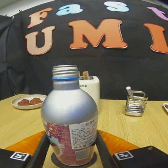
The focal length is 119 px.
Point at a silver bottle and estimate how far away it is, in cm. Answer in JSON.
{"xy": [69, 110], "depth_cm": 9.7}
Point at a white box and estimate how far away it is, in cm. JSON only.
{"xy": [91, 88], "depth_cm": 33.1}
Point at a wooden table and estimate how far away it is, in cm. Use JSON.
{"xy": [153, 130], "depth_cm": 22.9}
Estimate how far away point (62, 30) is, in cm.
57.4
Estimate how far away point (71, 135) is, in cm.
10.3
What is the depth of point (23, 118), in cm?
35.4
